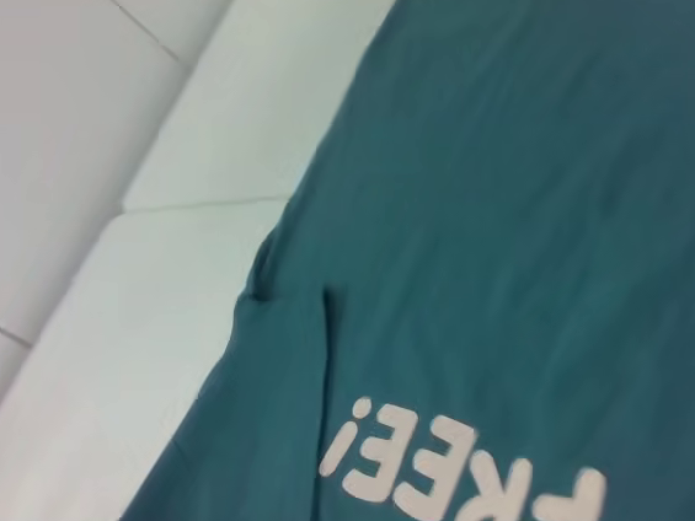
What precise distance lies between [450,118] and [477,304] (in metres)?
0.168

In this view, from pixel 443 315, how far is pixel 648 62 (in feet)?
0.629

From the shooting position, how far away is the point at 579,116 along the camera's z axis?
1.482 ft

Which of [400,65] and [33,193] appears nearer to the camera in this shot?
[400,65]

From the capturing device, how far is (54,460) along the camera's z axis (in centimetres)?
65.7

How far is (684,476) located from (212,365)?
1.179 feet

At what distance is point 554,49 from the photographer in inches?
19.71

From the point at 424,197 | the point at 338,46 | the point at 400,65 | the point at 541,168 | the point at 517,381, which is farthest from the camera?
the point at 338,46

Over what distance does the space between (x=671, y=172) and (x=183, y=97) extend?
0.659 m

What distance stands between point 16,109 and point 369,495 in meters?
0.626

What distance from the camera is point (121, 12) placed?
888 millimetres

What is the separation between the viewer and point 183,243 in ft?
2.319

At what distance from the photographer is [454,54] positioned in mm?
576

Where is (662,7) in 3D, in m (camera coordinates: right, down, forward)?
(0.192, -0.154, 0.456)

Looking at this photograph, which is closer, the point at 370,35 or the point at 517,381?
the point at 517,381

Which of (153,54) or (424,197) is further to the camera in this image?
(153,54)

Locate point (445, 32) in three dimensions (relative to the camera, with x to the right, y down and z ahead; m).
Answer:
(0.079, -0.183, 0.601)

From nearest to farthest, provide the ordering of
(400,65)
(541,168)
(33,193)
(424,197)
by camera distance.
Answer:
1. (541,168)
2. (424,197)
3. (400,65)
4. (33,193)

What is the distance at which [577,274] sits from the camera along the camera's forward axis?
39.0 cm

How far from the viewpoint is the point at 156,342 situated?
0.644 m

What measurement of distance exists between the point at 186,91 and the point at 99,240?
0.697 feet

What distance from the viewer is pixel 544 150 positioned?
0.456 meters

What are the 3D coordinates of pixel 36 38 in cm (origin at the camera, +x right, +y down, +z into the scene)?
(-33.8, -24.2, 82.8)
